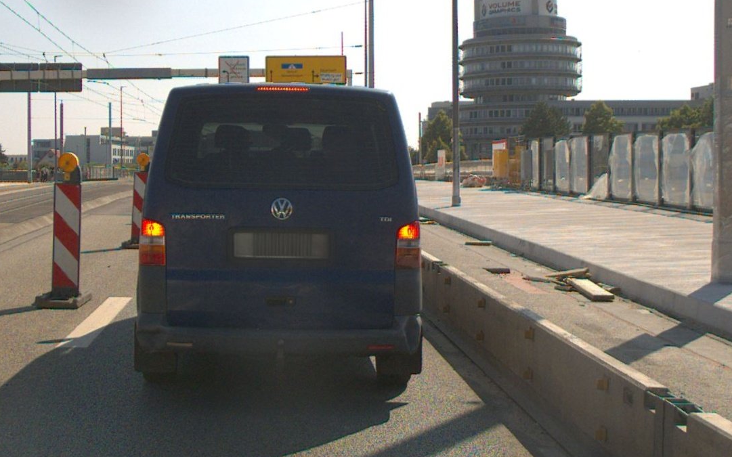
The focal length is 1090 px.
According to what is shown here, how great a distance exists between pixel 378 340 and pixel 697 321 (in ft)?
19.1

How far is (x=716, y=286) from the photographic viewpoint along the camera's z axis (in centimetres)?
1219

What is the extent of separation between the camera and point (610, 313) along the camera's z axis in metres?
11.4

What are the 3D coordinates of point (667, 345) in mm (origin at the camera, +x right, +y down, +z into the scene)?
(2549, 940, 9557)

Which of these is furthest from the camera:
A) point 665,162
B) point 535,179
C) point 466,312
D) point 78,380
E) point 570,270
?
point 535,179

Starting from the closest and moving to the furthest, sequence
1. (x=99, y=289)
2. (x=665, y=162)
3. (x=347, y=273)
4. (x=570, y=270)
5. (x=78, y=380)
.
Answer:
(x=347, y=273) → (x=78, y=380) → (x=99, y=289) → (x=570, y=270) → (x=665, y=162)

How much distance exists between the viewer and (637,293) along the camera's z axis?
43.8ft

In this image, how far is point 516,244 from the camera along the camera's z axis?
1965cm

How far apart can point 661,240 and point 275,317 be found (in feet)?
40.4

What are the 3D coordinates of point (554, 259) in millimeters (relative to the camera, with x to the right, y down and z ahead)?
(2880, 447, 17090)

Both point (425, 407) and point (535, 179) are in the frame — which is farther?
point (535, 179)

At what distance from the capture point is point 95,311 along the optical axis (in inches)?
418

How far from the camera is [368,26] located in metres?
57.2

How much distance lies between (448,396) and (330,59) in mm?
72184

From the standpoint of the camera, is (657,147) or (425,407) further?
(657,147)

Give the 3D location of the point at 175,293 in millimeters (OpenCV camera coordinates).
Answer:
(-1161, 380, 6650)

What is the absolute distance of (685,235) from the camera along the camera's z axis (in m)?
18.5

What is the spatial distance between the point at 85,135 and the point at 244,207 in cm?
495

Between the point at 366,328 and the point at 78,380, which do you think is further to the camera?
the point at 78,380

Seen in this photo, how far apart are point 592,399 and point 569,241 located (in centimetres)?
1229

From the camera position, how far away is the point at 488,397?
23.9ft

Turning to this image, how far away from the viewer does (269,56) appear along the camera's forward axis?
7783 centimetres

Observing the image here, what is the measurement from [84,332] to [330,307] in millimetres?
3565
